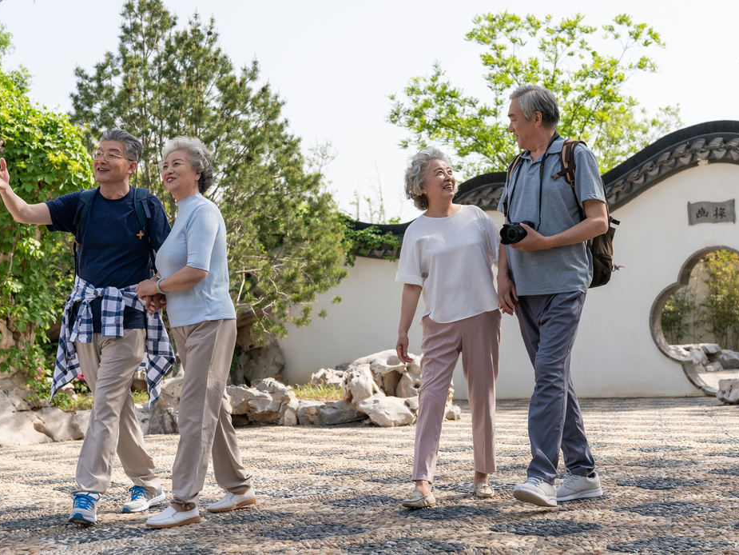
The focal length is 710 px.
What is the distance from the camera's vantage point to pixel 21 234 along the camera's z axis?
607cm

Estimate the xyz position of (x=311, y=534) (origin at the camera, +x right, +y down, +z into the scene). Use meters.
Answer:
(-0.18, 0.82, 2.26)

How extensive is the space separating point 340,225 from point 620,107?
34.7 ft

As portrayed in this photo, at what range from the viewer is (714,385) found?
10.8 m

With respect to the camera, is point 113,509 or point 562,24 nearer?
point 113,509

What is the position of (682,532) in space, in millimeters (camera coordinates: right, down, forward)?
(901, 733, 2053)

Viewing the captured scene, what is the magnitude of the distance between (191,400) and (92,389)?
50 centimetres

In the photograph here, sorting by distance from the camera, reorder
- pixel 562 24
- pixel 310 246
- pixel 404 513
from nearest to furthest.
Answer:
1. pixel 404 513
2. pixel 310 246
3. pixel 562 24

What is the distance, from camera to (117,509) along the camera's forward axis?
2860 millimetres

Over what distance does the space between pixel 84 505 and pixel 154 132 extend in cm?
634

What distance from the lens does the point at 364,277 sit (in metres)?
11.0

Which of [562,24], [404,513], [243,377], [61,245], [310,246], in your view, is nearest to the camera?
[404,513]

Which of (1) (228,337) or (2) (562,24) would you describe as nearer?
(1) (228,337)

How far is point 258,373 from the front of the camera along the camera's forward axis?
11.4m

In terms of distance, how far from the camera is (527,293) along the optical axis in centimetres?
266

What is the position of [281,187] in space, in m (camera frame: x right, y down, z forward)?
(-1.12, -1.15, 9.01)

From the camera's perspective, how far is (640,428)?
215 inches

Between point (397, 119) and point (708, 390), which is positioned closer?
point (708, 390)

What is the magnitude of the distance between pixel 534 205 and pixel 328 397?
5144 millimetres

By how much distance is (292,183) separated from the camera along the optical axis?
29.4ft

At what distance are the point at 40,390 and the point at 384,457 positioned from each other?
370 centimetres

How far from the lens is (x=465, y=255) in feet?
9.05

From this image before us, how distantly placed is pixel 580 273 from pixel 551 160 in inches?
17.5
